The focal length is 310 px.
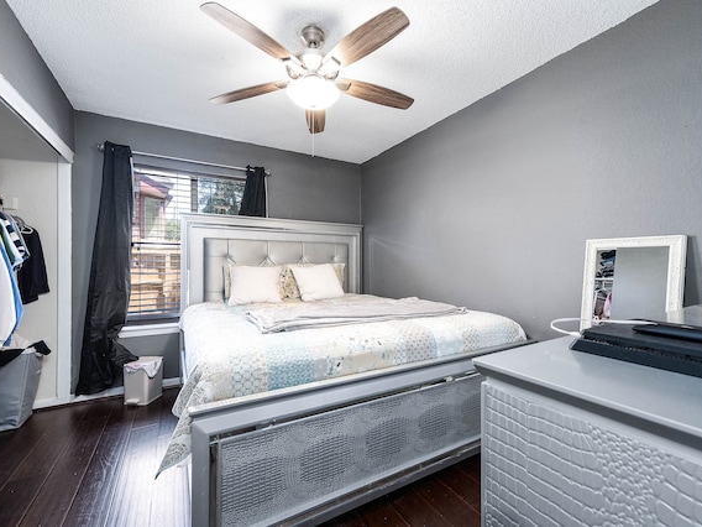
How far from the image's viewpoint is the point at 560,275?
6.56 ft

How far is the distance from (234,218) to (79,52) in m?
1.56

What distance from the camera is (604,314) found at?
5.64ft

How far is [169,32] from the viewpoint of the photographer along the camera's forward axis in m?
1.73

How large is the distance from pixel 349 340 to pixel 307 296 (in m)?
1.46

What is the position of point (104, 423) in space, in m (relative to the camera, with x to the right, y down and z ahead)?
(-1.74, 1.13, 2.19)

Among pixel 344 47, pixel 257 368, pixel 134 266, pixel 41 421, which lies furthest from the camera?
pixel 134 266

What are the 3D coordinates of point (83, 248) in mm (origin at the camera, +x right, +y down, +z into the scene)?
(-2273, -131, 2622)

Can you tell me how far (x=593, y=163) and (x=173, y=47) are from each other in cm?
256

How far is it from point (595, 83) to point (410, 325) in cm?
174

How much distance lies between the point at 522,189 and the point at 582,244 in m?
0.54

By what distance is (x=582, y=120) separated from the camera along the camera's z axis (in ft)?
6.21

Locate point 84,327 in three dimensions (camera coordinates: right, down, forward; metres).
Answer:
(-2.23, 0.53, 2.59)

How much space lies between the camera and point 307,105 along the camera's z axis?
1786mm

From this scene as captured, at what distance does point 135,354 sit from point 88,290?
0.67 meters

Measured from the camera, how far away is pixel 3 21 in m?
1.45

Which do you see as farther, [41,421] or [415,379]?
[41,421]

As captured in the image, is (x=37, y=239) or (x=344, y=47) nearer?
(x=344, y=47)

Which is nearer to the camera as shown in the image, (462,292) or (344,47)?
(344,47)

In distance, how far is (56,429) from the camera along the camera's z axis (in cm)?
208

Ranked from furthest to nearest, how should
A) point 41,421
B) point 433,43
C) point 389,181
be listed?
point 389,181, point 41,421, point 433,43

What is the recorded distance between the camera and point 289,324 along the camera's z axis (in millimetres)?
1547

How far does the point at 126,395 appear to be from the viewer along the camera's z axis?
96.7 inches
